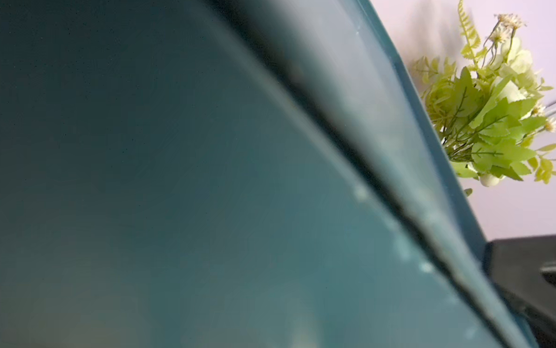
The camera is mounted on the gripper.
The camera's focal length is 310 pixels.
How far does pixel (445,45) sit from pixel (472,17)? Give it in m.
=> The distance is about 0.041 metres.
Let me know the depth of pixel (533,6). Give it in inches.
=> Pixel (533,6) sits about 20.2 inches away.
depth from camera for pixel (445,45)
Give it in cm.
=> I'd say 53.8 centimetres.
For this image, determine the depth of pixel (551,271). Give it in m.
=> I'd say 0.112 metres.
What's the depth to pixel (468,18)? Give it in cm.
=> Close to 51.2 centimetres.
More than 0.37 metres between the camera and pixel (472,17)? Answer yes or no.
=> yes
